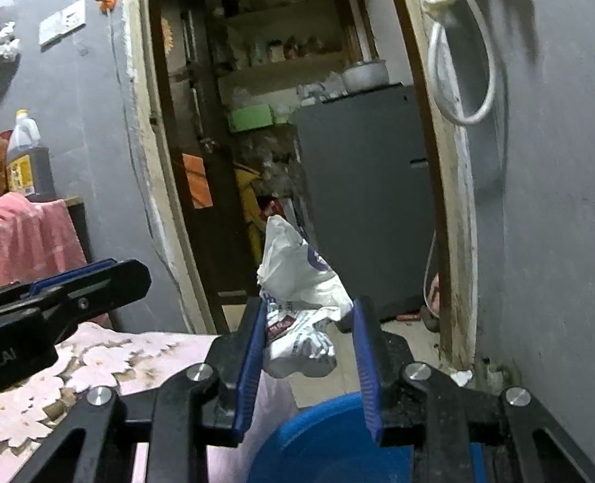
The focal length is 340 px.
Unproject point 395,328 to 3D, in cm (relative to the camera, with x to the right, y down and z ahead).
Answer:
(37.4, 33.5, 122.3)

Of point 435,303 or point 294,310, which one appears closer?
point 294,310

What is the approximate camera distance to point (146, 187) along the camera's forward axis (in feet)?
2.47

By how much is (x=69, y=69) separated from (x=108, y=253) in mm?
515

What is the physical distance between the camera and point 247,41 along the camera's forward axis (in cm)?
179.5

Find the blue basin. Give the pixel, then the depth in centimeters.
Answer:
[313,452], 37.7 centimeters

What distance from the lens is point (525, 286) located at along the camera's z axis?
69.1 centimetres

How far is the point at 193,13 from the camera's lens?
53.48 inches

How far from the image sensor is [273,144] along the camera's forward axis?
5.849ft

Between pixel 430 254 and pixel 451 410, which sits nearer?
pixel 451 410

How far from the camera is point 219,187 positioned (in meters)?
1.57

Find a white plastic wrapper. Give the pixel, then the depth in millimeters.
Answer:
(299, 310), 119 millimeters

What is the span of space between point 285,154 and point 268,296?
1570 mm

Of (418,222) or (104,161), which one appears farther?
(418,222)

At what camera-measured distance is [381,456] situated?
1.325ft

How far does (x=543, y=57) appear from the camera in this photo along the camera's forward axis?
433 millimetres

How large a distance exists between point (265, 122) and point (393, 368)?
1871mm

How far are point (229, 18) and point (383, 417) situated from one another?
87.09 inches

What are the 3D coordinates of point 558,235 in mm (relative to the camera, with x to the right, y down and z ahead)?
(528, -6, 535)
